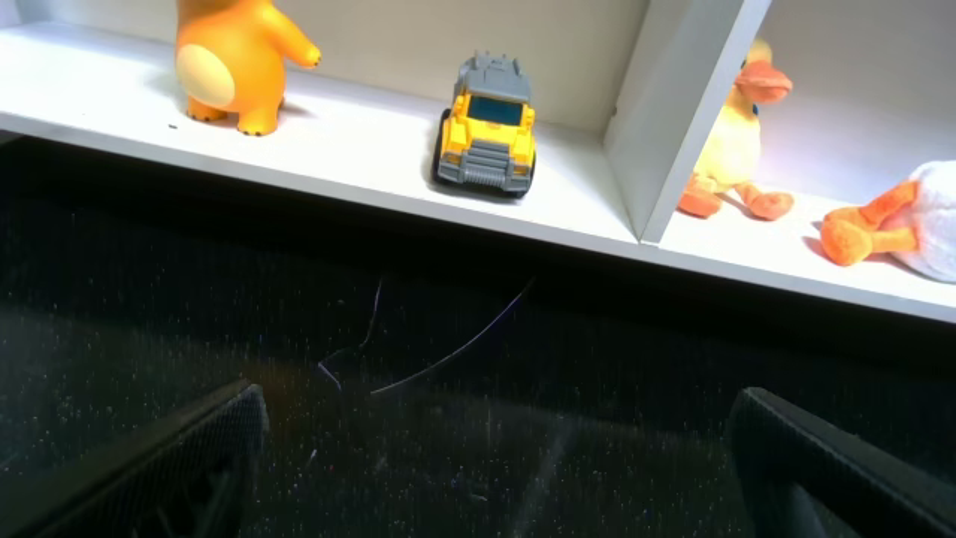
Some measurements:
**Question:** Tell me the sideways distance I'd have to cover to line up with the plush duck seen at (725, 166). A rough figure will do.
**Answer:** 17 centimetres to the right

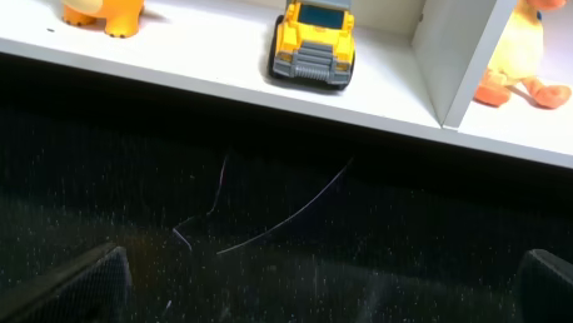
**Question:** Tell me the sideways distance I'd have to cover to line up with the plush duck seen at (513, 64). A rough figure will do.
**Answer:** 17 centimetres to the right

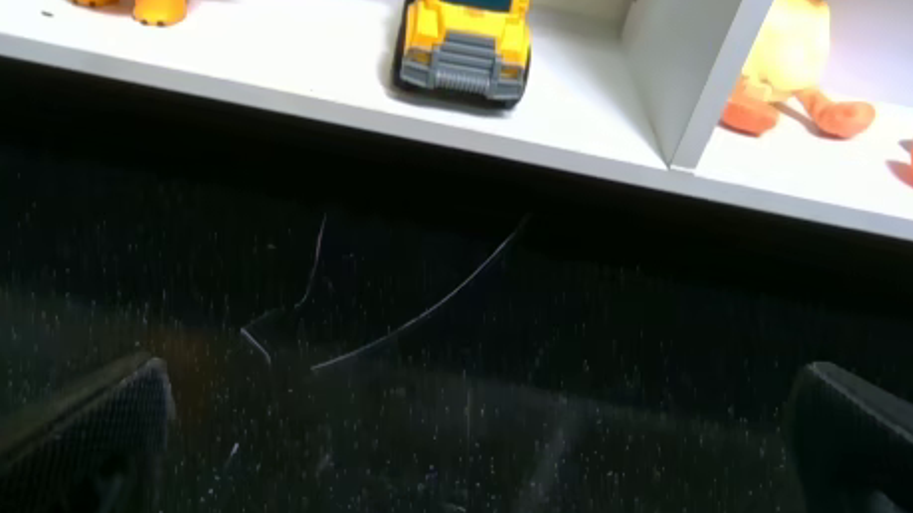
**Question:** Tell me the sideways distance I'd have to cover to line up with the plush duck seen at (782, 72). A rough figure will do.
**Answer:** 17 centimetres to the right

